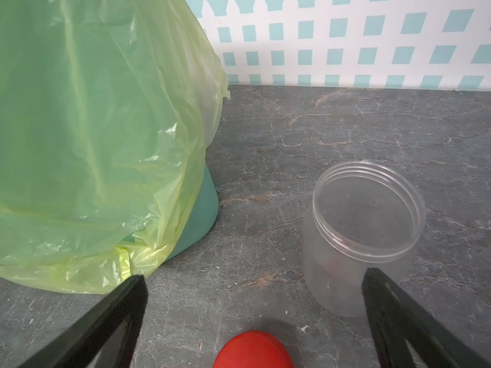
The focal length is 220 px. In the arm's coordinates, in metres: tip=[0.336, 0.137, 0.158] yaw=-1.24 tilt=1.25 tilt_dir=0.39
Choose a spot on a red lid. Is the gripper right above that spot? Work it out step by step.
Red lid: at (253, 349)
Spot straight below the gripper: (273, 342)
Gap right in the image ≈ -0.017 m
Gap up in the image ≈ -0.005 m
Image right, in the arm's axes = (cos(yaw), sin(yaw)) = (cos(-1.24), sin(-1.24)) = (0.325, -0.946)
Image up, in the arm's axes = (-sin(yaw), cos(yaw)) = (0.946, 0.325)
Move = gap right × image right + gap up × image up = -0.017 × (0.325, -0.946) + (-0.005) × (0.946, 0.325) = (-0.010, 0.014) m
Goal = tip + move = (0.336, 0.137) + (-0.010, 0.014) = (0.326, 0.151) m
Distance to move = √((-0.010)² + 0.014²) = 0.017 m
Lined up (within 0.02 m)? 0.017 < 0.02, so yes
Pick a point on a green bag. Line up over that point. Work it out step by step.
Green bag: at (86, 76)
Spot straight below the gripper: (273, 342)
Gap right in the image ≈ -0.074 m
Gap up in the image ≈ 0.076 m
Image right, in the arm's axes = (cos(yaw), sin(yaw)) = (cos(-1.24), sin(-1.24)) = (0.325, -0.946)
Image up, in the arm's axes = (-sin(yaw), cos(yaw)) = (0.946, 0.325)
Move = gap right × image right + gap up × image up = -0.074 × (0.325, -0.946) + 0.076 × (0.946, 0.325) = (0.048, 0.095) m
Goal = tip + move = (0.336, 0.137) + (0.048, 0.095) = (0.384, 0.232) m
Distance to move = √(0.048² + 0.095²) = 0.106 m
Already lined up (within 0.02 m)? 0.106 ≥ 0.02, so no
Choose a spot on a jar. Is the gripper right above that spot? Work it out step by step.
Jar: at (345, 244)
Spot straight below the gripper: (273, 342)
Gap right in the image ≈ 0.051 m
Gap up in the image ≈ 0.029 m
Image right, in the arm's axes = (cos(yaw), sin(yaw)) = (cos(-1.24), sin(-1.24)) = (0.325, -0.946)
Image up, in the arm's axes = (-sin(yaw), cos(yaw)) = (0.946, 0.325)
Move = gap right × image right + gap up × image up = 0.051 × (0.325, -0.946) + 0.029 × (0.946, 0.325) = (0.044, -0.039) m
Goal = tip + move = (0.336, 0.137) + (0.044, -0.039) = (0.380, 0.098) m
Distance to move = √(0.044² + (-0.039)²) = 0.059 m
Lined up (within 0.02 m)? 0.059 ≥ 0.02, so no
